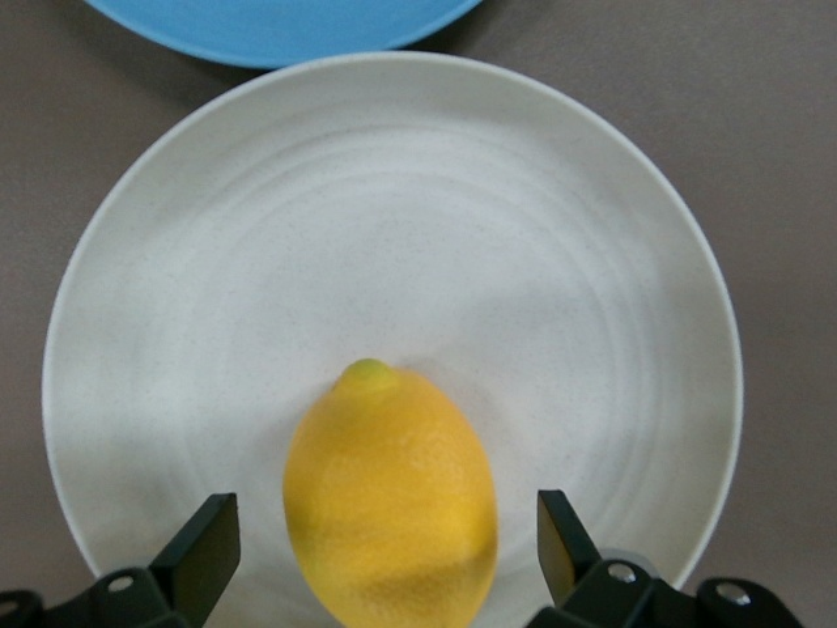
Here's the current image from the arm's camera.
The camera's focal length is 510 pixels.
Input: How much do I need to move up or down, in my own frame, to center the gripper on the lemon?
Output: 12 millimeters up
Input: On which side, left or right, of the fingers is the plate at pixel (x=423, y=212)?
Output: right
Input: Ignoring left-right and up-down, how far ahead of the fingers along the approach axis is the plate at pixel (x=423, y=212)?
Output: 33 millimeters
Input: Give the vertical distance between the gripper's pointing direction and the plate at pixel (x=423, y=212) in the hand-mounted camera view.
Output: 94 millimeters up
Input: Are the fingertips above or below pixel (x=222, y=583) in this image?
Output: above
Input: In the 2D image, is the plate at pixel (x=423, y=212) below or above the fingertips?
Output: above
